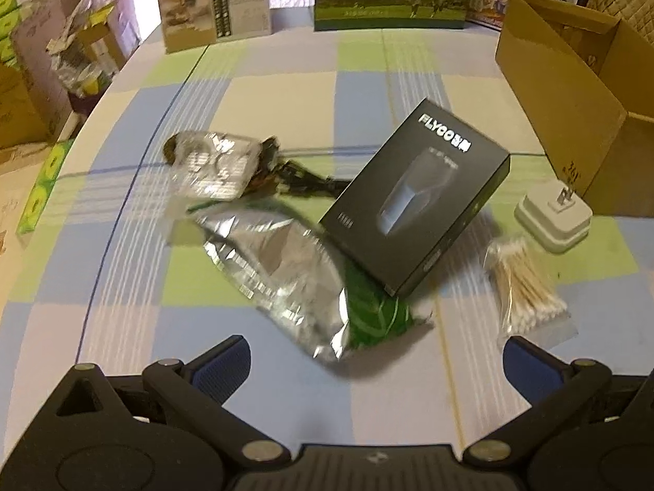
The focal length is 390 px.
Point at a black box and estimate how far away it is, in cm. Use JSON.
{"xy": [436, 171], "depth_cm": 26.5}
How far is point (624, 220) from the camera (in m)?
0.37
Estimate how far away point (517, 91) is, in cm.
49.4
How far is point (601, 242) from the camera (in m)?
0.35
